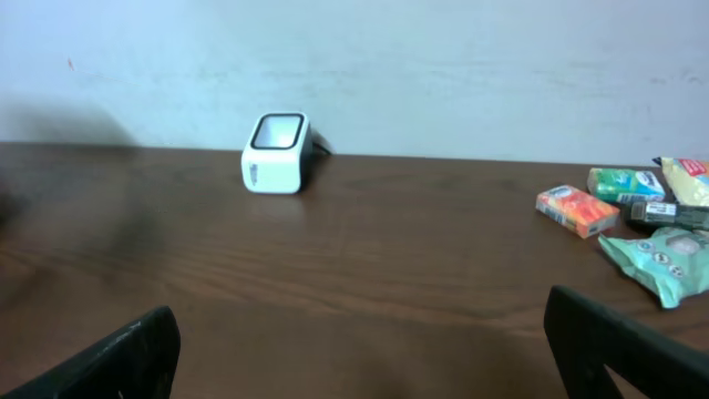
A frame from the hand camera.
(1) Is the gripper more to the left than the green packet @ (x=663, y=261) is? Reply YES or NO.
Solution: YES
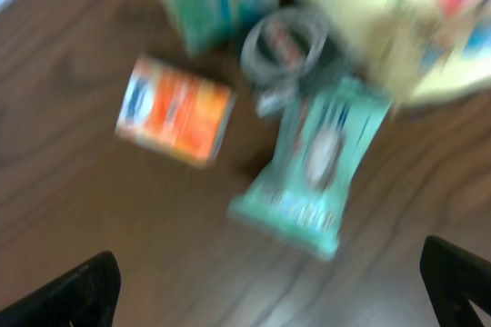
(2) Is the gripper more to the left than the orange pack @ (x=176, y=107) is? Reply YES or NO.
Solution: NO
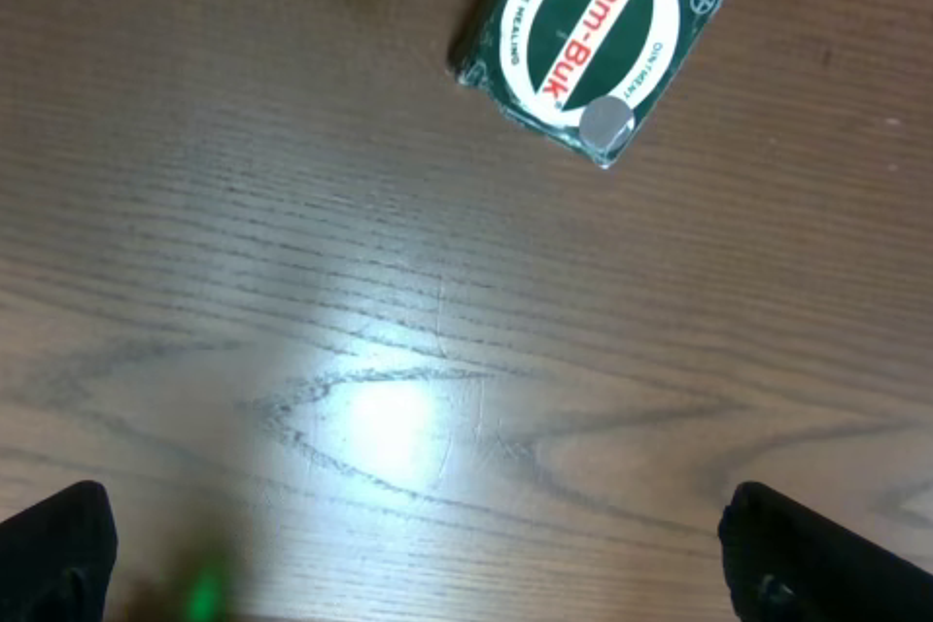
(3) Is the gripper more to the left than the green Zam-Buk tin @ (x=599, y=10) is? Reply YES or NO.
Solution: YES
